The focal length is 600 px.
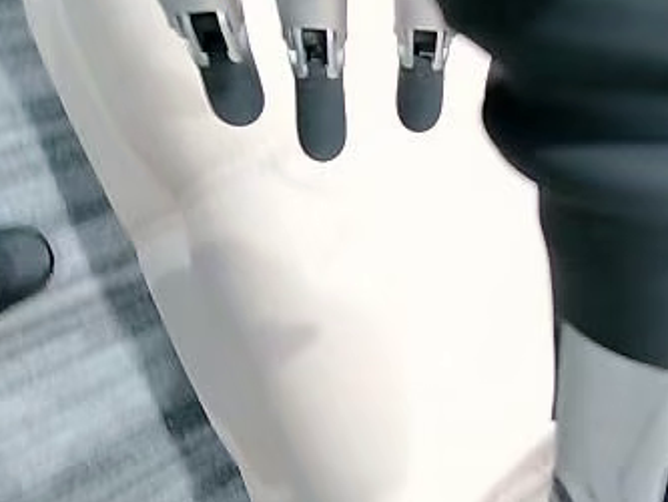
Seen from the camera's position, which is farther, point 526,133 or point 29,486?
point 29,486

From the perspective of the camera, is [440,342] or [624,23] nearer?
[624,23]

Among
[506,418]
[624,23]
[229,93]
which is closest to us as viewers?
[624,23]

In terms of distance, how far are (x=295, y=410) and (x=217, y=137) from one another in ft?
0.43

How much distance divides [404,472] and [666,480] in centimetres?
21.9

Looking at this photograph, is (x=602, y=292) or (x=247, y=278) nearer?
(x=602, y=292)

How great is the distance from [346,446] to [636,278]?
9.69 inches

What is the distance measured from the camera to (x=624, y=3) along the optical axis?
4.3 centimetres

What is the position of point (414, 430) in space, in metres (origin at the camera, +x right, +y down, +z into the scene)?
(0.036, 0.079, 0.266)

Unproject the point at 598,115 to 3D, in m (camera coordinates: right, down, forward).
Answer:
(0.022, -0.011, 0.048)

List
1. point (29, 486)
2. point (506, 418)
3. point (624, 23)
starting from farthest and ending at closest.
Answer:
point (29, 486)
point (506, 418)
point (624, 23)

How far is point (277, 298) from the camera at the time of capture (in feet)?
0.95

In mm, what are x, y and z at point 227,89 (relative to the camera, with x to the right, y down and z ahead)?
(-27, -42, 165)

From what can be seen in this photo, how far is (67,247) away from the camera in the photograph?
61.8 centimetres

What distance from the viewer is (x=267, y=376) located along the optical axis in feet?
1.00

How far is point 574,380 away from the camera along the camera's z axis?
0.06 metres

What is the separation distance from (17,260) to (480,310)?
1.565 feet

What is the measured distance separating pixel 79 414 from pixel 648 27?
629 mm

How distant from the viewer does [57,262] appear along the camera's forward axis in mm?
613

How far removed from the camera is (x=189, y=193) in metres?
0.31

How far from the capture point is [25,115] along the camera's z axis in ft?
2.08

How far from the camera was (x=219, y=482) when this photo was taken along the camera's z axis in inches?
24.46

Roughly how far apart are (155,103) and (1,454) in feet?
1.35
